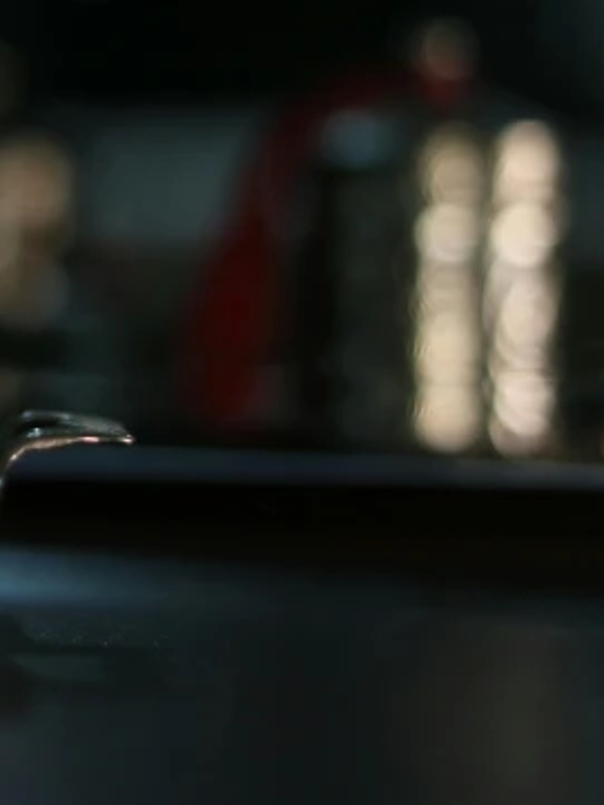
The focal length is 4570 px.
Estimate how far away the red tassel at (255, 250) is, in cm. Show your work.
Edges: (410, 68), (192, 420)
Real size ~ 12.8 cm
Size in pixels = sqrt((410 - 192)**2 + (420 - 68)**2) = 414 px
Distance from the camera = focal length * real size / size in pixels = 4570 * 12.8 / 414 = 141.3 cm
